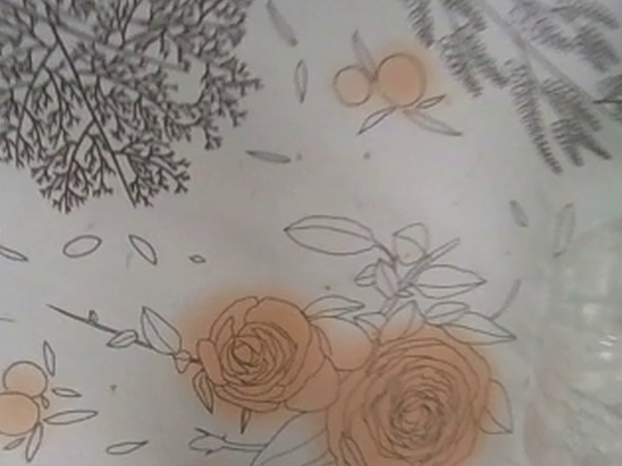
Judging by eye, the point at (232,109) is 6.3 in from the camera.
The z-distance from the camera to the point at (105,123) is 6.0 in.
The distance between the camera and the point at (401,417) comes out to 7.2 in.
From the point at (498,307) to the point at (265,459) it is 2.6 in.
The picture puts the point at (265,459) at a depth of 6.9 in.
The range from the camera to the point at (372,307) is 7.0 in.
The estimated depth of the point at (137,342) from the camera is 6.4 in.
